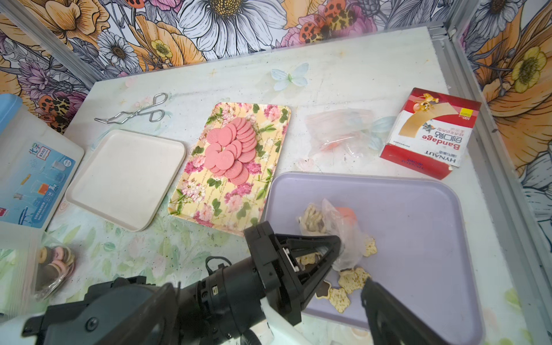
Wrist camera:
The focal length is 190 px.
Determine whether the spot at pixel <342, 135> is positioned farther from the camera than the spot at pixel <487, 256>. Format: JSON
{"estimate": true}
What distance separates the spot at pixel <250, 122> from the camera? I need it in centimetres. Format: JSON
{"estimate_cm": 46.9}
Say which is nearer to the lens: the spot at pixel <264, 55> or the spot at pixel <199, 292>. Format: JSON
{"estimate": "spot at pixel <199, 292>"}
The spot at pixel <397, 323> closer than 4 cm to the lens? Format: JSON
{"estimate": false}
